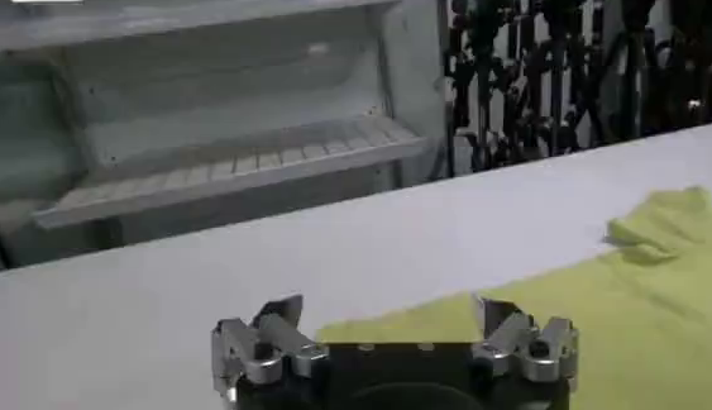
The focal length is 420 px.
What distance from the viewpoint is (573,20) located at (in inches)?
46.79

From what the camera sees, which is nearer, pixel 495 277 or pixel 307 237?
pixel 495 277

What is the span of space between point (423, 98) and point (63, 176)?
0.962 metres

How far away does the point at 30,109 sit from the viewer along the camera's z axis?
107.3 cm

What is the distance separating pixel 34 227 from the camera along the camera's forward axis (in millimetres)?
912

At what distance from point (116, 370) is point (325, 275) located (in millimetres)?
186

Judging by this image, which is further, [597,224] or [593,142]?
[593,142]

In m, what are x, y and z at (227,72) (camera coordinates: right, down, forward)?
(-0.379, -0.388, 1.227)

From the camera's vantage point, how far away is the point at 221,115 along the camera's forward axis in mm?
1263

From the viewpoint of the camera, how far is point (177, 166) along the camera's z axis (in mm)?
1103

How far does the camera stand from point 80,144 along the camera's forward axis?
46.90 inches

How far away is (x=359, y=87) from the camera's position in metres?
1.329

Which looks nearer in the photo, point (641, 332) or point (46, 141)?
point (641, 332)

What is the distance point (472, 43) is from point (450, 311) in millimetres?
1020

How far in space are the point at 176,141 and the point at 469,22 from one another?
0.916 m

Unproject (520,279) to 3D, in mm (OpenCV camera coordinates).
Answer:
(142, 64, 357)

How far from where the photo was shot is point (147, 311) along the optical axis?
39.0 centimetres
